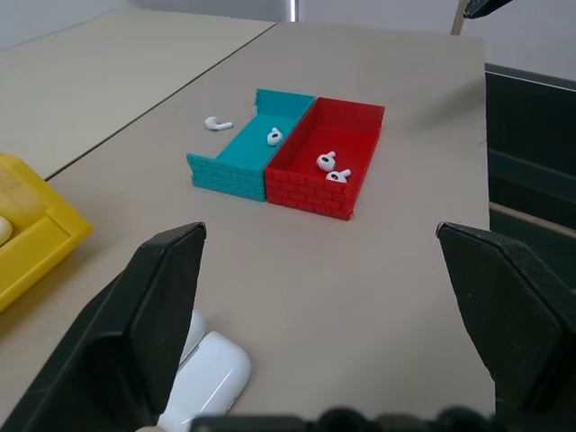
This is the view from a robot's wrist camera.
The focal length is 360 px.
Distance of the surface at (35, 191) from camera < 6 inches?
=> No
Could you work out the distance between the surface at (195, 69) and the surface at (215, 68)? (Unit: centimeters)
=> Somewhere around 2.9 centimeters.
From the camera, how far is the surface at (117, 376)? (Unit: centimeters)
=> Estimated at 6.2 centimeters.
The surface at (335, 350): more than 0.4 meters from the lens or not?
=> No
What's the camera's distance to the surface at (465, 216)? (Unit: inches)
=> Around 11.1 inches.
